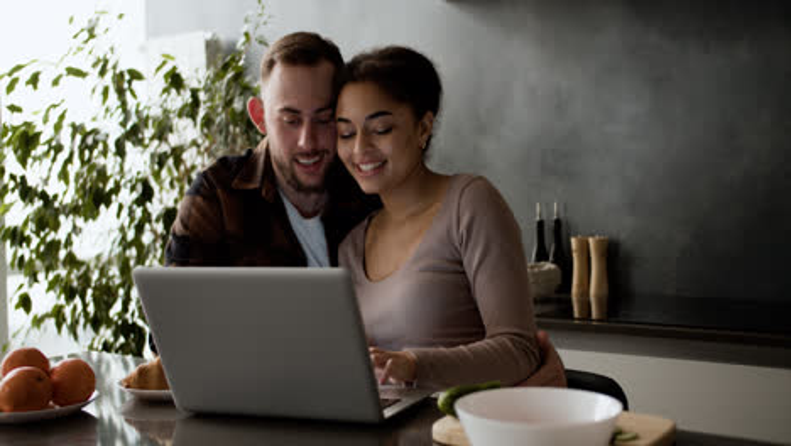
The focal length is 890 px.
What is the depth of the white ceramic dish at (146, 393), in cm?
150.4
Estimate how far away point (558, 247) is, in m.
3.477
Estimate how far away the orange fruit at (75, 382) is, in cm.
144.3
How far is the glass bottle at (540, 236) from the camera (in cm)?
352.7
